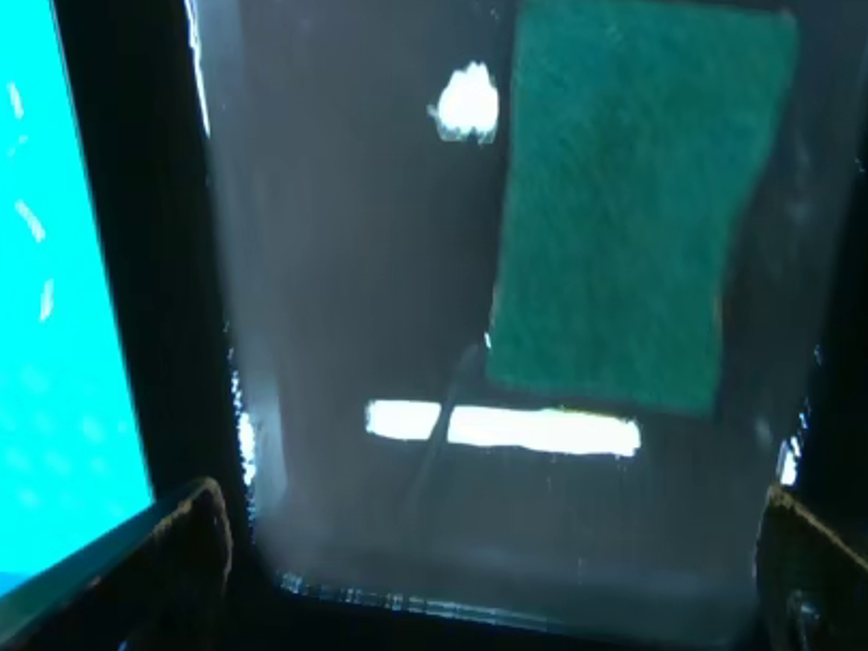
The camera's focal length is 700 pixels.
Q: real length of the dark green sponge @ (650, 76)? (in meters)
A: 0.110 meters
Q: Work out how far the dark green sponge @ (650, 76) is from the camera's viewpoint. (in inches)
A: 6.6 inches
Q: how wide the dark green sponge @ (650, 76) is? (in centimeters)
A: 6.0 centimeters
